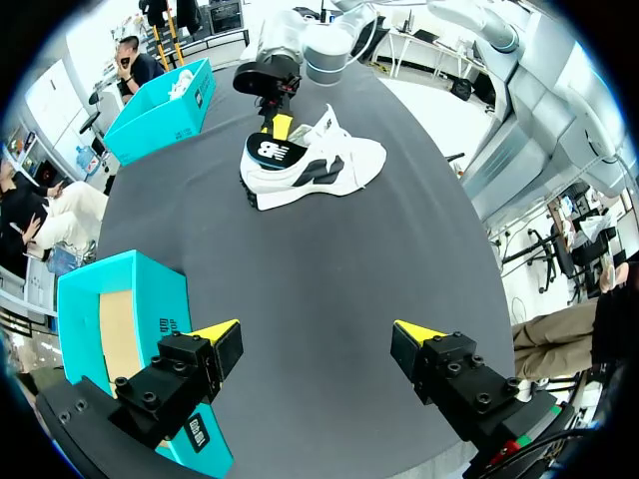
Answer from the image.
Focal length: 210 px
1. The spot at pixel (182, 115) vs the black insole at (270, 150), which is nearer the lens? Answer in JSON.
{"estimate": "black insole at (270, 150)"}
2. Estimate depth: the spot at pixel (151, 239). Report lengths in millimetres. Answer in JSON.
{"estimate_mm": 344}
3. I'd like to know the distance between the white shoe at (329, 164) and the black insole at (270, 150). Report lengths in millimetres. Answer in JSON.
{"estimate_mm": 105}
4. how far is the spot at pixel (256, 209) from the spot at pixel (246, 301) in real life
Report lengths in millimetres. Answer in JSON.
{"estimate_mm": 170}
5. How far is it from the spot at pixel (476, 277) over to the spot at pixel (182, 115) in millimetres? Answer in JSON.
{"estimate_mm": 792}
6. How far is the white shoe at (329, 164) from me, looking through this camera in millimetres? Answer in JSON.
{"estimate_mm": 342}
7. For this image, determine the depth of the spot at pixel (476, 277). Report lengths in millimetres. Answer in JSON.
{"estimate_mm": 353}
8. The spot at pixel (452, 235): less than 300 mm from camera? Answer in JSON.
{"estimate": false}
